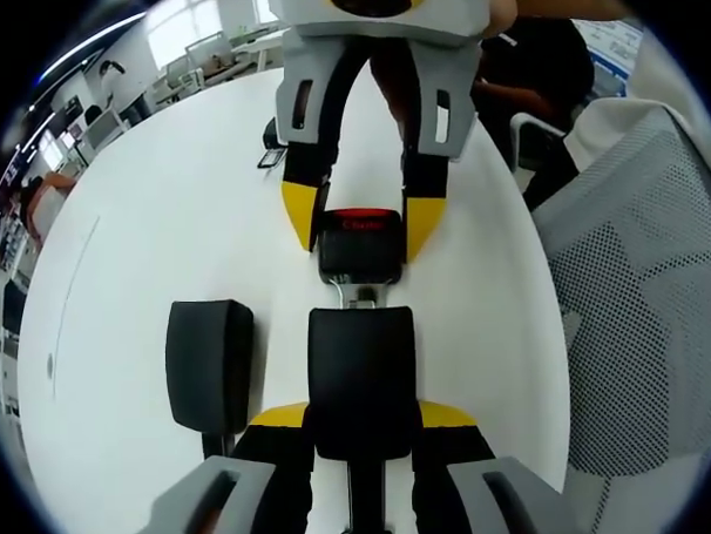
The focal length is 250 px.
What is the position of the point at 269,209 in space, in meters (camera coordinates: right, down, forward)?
(-0.066, -0.045, 0.181)

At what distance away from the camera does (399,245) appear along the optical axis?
0.452 ft

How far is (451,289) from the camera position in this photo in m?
0.15

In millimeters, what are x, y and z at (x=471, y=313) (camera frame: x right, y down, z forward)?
(70, 28, 138)

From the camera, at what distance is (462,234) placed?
0.543ft

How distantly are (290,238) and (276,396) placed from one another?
10.2 cm

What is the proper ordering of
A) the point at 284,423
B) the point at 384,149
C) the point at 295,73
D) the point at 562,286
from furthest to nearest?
the point at 384,149 > the point at 562,286 > the point at 295,73 > the point at 284,423

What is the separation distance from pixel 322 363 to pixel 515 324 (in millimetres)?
122

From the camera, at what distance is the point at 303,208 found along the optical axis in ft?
0.44

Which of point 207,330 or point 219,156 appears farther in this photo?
point 219,156

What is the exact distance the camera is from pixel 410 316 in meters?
0.10

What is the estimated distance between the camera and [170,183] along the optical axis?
21.3 cm

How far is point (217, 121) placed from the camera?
0.28 meters

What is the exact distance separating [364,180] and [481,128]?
7.41 inches

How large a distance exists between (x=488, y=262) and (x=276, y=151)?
210 mm

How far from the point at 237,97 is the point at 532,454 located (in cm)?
56.2

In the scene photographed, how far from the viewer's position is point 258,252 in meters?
0.16

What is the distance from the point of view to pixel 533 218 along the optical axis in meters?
0.18

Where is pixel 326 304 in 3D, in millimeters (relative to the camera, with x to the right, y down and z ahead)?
(-17, 22, 143)

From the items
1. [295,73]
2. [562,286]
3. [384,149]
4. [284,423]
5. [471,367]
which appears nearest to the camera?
[284,423]

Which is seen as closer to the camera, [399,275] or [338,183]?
[399,275]

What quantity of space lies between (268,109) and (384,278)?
29.3 cm

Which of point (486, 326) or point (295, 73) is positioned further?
point (486, 326)
